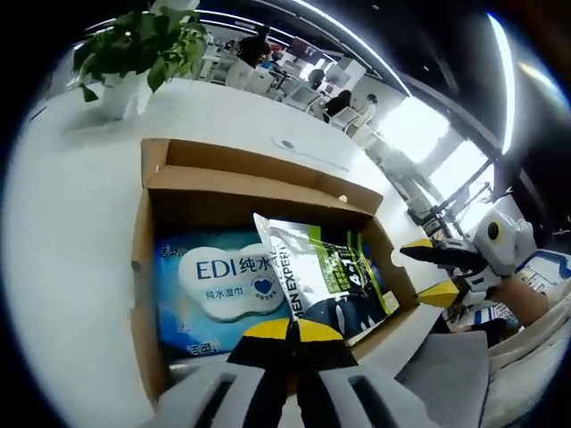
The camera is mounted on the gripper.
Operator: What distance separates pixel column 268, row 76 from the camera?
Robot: 207.3cm or so.
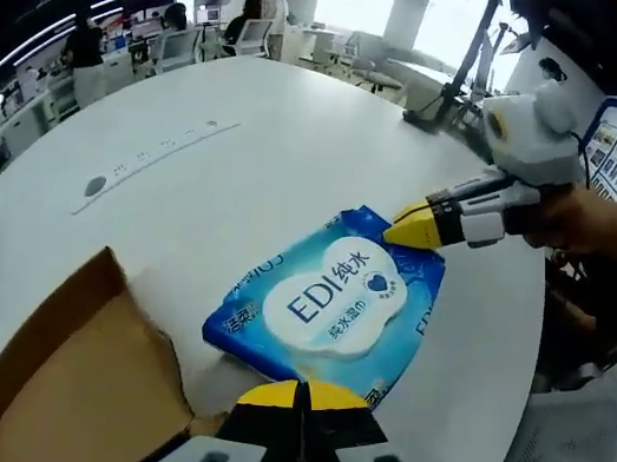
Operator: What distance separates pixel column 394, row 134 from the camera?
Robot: 45.0cm or so.
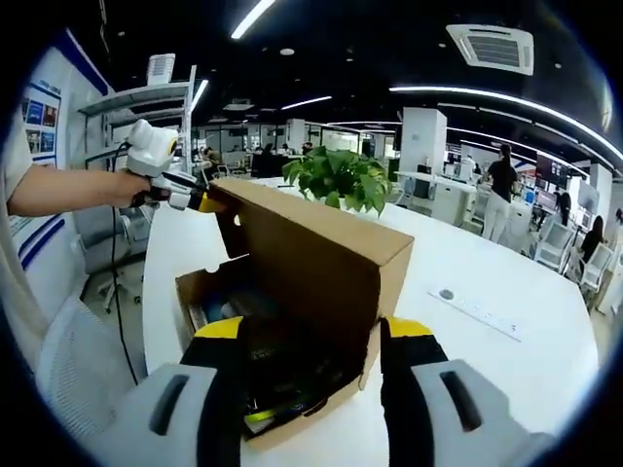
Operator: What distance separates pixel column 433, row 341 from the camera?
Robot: 7.0cm or so.
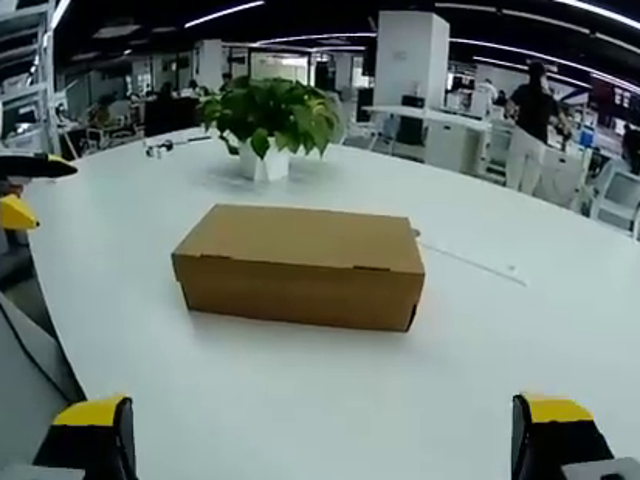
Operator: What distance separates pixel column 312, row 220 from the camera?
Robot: 44.9cm or so.
